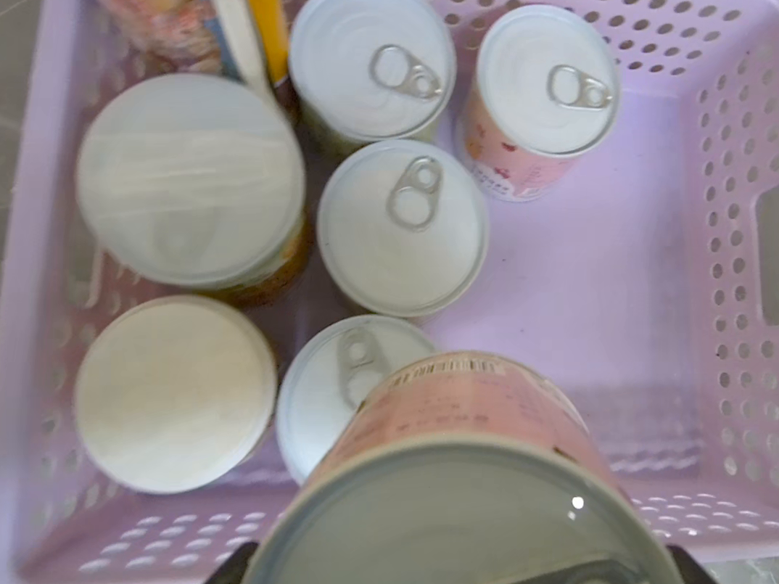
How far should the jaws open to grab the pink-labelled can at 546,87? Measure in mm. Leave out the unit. 73
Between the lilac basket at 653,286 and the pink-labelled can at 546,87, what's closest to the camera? pink-labelled can
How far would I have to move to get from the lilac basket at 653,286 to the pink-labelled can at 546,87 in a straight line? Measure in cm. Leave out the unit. 13.5
